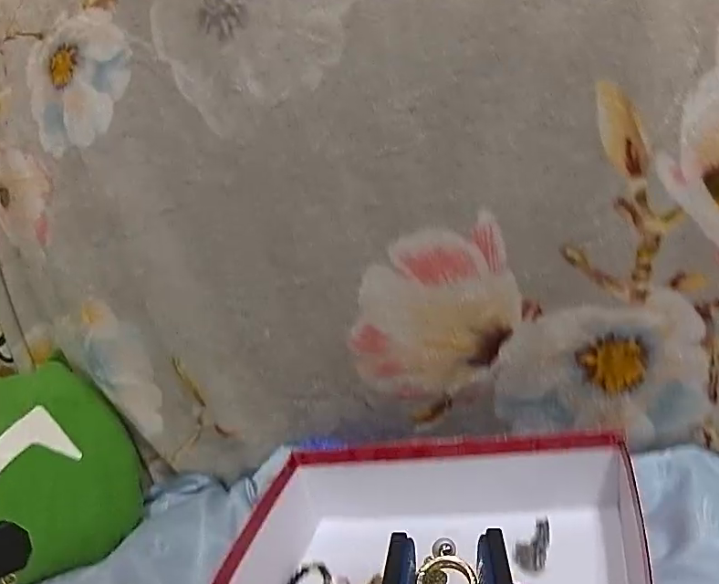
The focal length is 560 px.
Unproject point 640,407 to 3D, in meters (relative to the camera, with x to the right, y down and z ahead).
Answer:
(0.272, 0.105, 0.491)

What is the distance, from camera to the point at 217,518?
58.7cm

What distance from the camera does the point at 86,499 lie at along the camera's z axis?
2.030 ft

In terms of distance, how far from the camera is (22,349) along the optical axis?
2.420 ft

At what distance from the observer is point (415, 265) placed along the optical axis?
508 millimetres

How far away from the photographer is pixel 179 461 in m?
0.71

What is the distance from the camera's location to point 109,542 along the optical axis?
61.5cm

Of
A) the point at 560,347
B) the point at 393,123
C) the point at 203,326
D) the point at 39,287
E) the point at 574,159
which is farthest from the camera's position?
the point at 39,287

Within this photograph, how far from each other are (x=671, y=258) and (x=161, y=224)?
49.3cm

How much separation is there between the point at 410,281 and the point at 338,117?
6.39 inches

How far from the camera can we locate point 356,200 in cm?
49.9

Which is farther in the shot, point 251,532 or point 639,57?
point 251,532

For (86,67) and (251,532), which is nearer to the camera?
(251,532)

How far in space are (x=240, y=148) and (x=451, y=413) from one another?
34.0cm

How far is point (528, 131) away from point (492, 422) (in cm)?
29.9

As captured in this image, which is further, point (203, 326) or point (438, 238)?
point (203, 326)

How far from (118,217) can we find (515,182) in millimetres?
416

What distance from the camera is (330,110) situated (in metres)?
0.47

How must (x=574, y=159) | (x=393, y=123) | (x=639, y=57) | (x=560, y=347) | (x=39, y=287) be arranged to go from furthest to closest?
(x=39, y=287)
(x=560, y=347)
(x=393, y=123)
(x=574, y=159)
(x=639, y=57)

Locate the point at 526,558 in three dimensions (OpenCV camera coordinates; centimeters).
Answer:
(14.4, 23.0, 43.7)

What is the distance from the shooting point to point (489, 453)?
488 mm

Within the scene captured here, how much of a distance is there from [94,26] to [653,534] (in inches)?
29.54

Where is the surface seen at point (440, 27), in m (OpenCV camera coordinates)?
(0.055, -0.215, 0.417)
